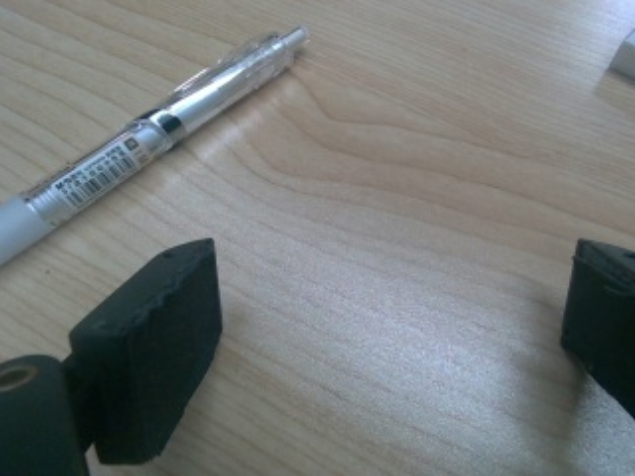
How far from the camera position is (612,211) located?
0.111 meters

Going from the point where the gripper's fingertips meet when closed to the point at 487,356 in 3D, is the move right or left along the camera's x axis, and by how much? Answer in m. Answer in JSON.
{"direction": "right", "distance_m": 0.021}

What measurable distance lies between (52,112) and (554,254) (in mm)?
156

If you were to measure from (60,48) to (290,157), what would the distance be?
0.098 m

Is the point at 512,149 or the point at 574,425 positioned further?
the point at 512,149

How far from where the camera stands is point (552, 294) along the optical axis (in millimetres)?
101

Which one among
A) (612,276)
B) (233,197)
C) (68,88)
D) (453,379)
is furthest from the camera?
(68,88)

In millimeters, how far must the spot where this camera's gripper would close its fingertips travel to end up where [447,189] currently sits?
28

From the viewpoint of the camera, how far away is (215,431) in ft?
0.309

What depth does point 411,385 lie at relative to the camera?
0.311 ft

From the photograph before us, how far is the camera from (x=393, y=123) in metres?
0.131

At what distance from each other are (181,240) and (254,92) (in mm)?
56

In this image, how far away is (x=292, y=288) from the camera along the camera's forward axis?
10.8 cm

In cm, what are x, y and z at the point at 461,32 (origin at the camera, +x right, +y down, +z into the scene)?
(5.1, -7.3, 14.8)

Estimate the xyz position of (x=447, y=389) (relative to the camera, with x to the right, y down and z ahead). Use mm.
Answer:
(29, 34, 94)

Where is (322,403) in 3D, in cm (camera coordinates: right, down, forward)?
(0.1, 3.6, 9.5)

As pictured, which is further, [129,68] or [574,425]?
[129,68]

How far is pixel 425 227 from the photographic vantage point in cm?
11.3

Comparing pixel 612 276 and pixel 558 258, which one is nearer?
pixel 612 276

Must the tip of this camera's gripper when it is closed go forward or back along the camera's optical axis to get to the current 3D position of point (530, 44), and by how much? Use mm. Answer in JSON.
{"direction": "forward", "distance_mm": 32}

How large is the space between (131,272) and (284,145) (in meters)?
0.054

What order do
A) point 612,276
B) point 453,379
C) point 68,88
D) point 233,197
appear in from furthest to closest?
point 68,88, point 233,197, point 453,379, point 612,276

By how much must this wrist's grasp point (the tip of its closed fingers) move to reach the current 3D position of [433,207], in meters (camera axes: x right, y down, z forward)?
(0.013, -0.015, 0.004)

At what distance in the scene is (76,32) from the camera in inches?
6.37

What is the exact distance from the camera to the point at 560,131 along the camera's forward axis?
0.124 m

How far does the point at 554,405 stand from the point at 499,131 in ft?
0.256
